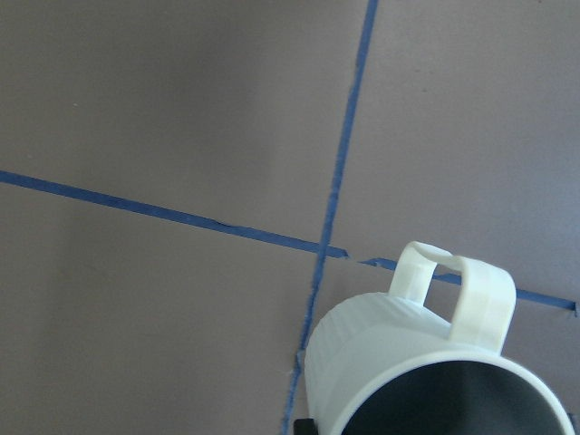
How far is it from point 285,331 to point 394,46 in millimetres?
311

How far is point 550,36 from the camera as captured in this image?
467 millimetres

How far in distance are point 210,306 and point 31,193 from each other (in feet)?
0.63

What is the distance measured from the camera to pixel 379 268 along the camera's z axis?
437 mm

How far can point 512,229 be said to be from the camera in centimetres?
46.4

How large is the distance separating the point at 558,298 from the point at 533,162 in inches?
6.17

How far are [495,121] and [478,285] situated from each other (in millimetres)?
324

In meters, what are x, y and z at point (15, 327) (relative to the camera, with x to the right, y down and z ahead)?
(-0.246, 0.096, 0.376)

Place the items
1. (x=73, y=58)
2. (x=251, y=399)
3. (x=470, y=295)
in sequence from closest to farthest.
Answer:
1. (x=470, y=295)
2. (x=73, y=58)
3. (x=251, y=399)

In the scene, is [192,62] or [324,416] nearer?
[324,416]

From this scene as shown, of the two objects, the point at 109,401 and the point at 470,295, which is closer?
the point at 470,295

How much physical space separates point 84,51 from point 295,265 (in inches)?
11.01

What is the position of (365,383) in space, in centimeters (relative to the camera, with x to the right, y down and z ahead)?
(3.0, 6.6, 16.9)

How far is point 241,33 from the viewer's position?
0.41 metres

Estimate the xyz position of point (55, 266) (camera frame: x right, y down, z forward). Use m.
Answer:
(-0.212, 0.043, 0.381)

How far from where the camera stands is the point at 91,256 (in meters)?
0.39

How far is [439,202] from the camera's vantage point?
44.7cm

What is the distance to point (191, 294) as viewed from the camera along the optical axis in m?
0.40

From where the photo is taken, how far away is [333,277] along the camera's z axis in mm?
428

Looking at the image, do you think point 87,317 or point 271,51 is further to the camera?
point 271,51

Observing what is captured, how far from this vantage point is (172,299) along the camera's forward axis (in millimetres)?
400

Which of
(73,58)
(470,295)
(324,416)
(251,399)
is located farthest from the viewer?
(251,399)

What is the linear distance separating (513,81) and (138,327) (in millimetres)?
466
